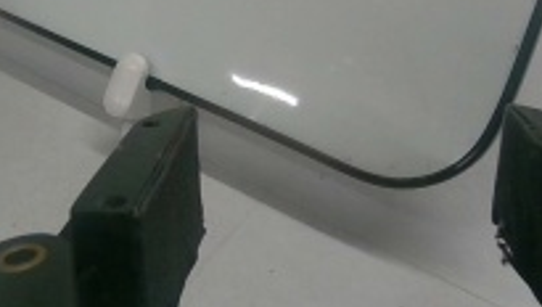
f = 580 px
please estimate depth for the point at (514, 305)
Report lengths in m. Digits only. 0.17
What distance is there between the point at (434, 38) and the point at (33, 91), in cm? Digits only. 17
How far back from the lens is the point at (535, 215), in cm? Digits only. 9
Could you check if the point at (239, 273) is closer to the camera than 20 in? Yes
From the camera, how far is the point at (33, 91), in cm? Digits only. 25
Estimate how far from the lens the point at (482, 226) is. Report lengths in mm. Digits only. 193
